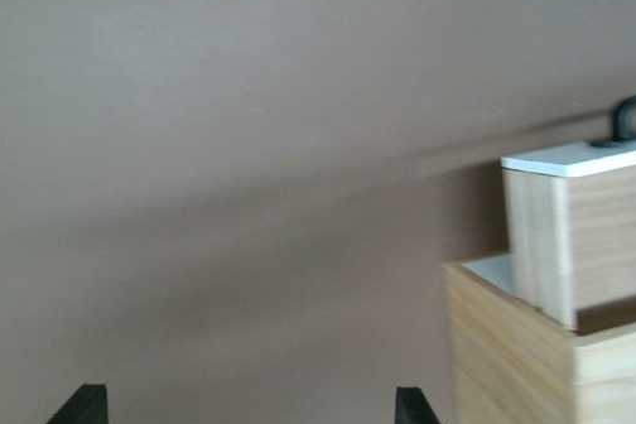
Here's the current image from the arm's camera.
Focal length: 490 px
Getting the fingertips onto the box near (584,401) requires moving 23.6 centimetres to the right, 9.7 centimetres down and 19.2 centimetres forward.
In the left-right direction, the handle near (621,115) is displaced from the claw by 29.9 centimetres to the right.
In the camera picture, the vertical way to aim at the handle near (621,115) is up.
